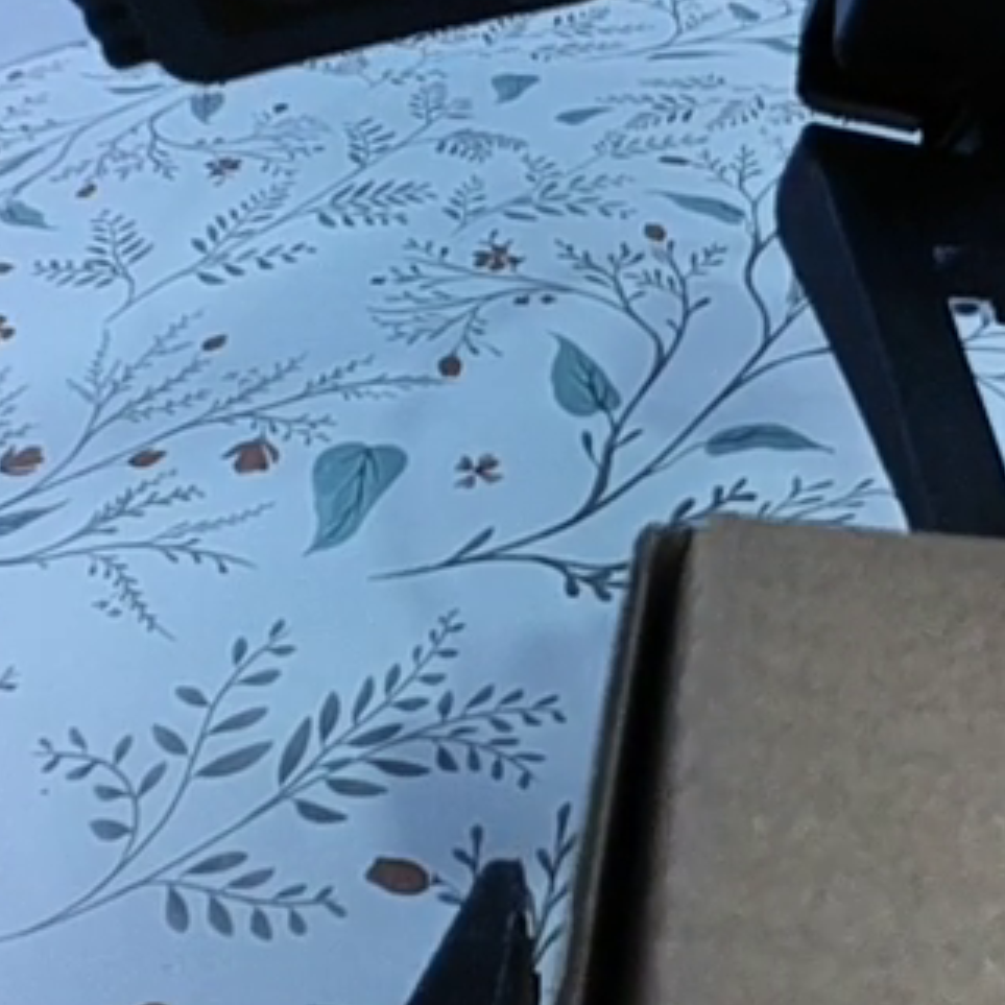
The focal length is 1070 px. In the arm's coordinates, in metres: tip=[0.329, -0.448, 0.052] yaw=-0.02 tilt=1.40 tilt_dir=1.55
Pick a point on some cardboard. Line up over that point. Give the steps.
Cardboard: pixel (981, 831)
Spot straight below the gripper: (611, 911)
Error right in the picture ≈ 0.015 m
Error up in the picture ≈ -0.021 m, after correcting for the viewing angle (in raw pixels, the point is above the landing spot)
Picture right, in the arm's axes = (cos(yaw), sin(yaw)) = (cos(-0.02), sin(-0.02)) = (1.000, -0.020)
Picture up, in the arm's axes = (-sin(yaw), cos(yaw)) = (0.020, 1.000)
Move = error right * picture right + error up * picture up = 0.015 * (1.000, -0.020) + (-0.021) * (0.020, 1.000) = (0.015, -0.021) m
Goal = tip + move = (0.329, -0.448) + (0.015, -0.021) = (0.344, -0.469) m
Distance to move = sqrt(0.015^2 + (-0.021)^2) = 0.026 m
Lined up before the move (within 0.02 m)? 0.026 >= 0.02, so no
